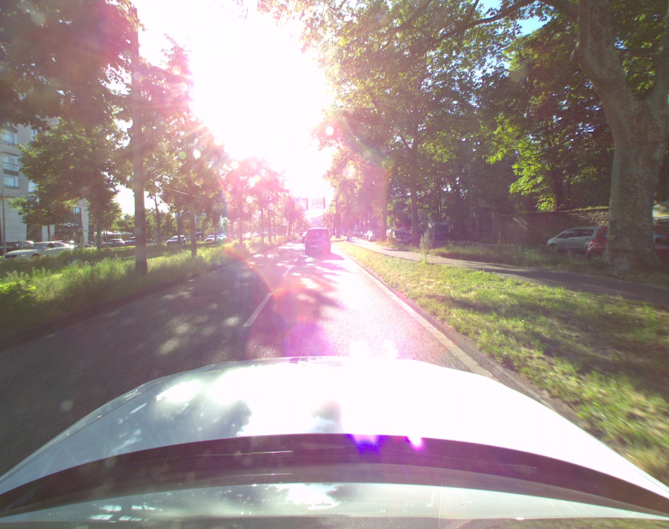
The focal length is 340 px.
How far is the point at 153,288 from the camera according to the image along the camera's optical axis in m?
8.60

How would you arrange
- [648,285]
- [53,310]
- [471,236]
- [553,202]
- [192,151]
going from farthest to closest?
[471,236]
[553,202]
[192,151]
[648,285]
[53,310]

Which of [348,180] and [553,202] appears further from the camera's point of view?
[348,180]

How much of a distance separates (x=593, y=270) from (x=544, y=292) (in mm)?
3076

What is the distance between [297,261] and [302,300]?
1022cm

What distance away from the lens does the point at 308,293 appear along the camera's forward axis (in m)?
8.44

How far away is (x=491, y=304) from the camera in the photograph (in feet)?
20.1

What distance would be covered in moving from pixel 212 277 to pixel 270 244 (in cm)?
2138

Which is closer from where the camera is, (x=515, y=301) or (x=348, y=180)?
(x=515, y=301)

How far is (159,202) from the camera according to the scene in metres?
39.8

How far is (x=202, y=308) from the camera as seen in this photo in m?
6.84

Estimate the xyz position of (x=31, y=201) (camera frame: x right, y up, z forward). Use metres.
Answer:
(-30.81, 6.20, 31.87)

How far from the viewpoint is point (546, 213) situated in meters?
26.4

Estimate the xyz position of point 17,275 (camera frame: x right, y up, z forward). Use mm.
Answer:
(-12964, -455, 13092)

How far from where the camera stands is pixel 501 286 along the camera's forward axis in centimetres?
780

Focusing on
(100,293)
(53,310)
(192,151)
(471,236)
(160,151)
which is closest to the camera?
(53,310)

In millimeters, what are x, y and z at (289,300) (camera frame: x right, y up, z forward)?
(-1032, -774, 7611)

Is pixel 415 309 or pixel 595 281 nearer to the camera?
pixel 415 309

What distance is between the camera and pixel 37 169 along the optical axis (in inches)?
835

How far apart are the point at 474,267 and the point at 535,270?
62.6 inches

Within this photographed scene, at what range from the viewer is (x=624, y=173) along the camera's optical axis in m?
8.63

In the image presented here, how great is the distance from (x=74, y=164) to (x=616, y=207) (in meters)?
29.7

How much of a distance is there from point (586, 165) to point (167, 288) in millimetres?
19988
